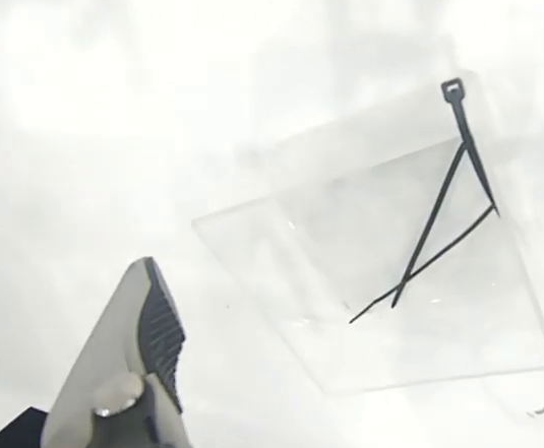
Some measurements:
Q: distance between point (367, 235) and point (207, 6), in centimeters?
9.8cm
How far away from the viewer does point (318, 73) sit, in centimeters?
15.1cm
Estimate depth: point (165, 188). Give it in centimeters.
20.6cm
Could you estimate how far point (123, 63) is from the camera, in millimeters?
177mm
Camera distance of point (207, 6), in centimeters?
15.3cm
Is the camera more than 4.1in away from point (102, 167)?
Yes
